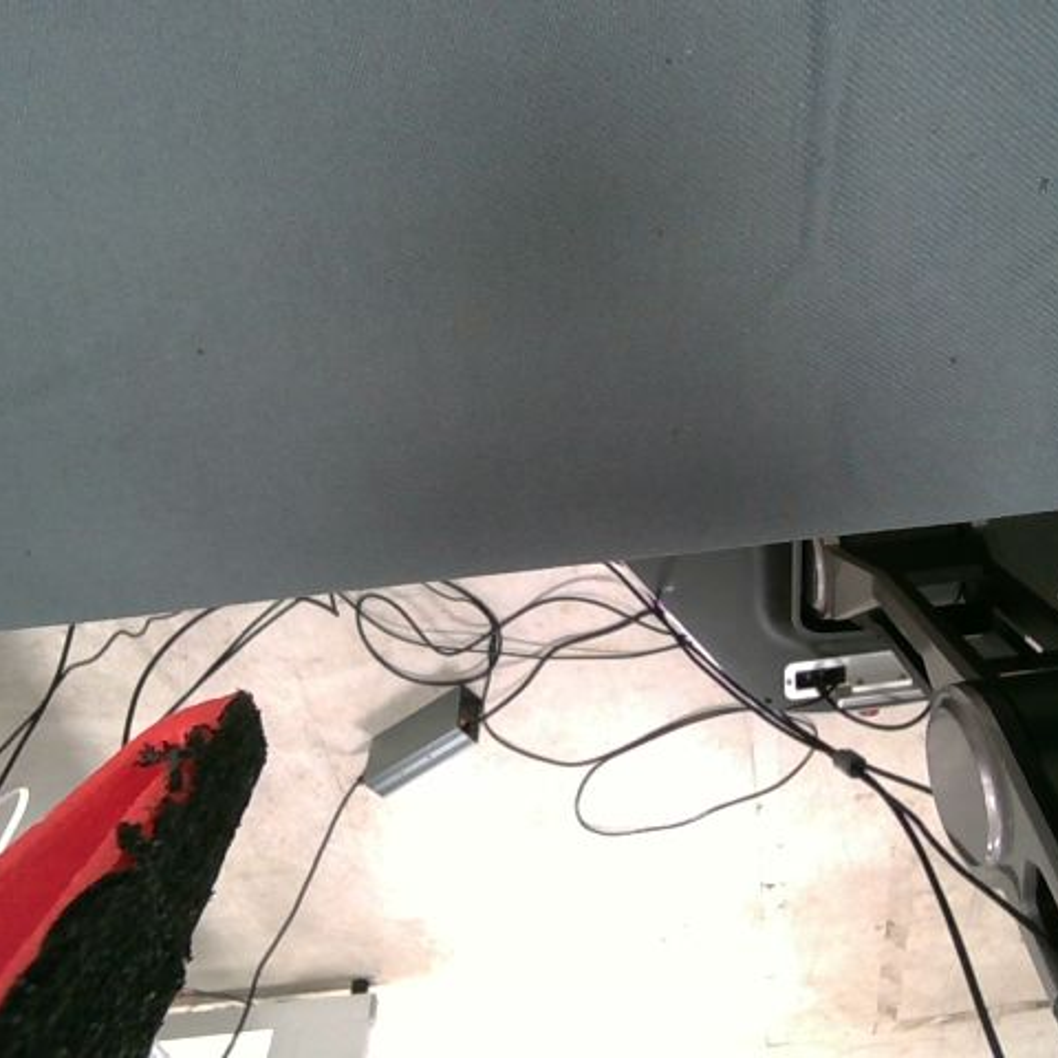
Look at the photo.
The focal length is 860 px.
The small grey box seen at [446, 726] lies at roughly 135 cm from the camera.
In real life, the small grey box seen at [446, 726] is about 22 cm long.
